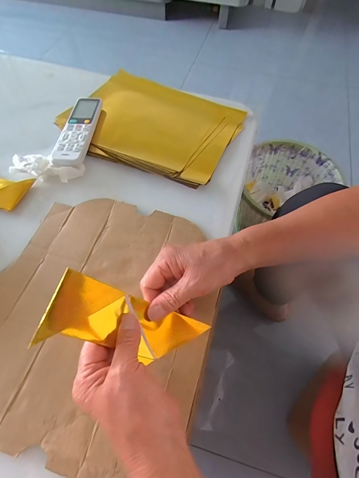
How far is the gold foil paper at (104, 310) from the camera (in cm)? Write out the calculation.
Edges: (65, 270), (210, 328)
Real size ≈ 15.2 cm
Size in pixels = √((210 - 65)² + (328 - 270)²) = 156 px
Focal length ≈ 260 px
Depth = focal length × real size / size in pixels = 260 × 15.2 / 156 = 25.3 cm
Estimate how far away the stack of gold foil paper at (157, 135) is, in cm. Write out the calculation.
Edges: (89, 95), (230, 143)
Real size ≈ 27.3 cm
Size in pixels = √((230 - 89)² + (143 - 95)²) = 149 px
Depth = focal length × real size / size in pixels = 260 × 27.3 / 149 = 47.6 cm
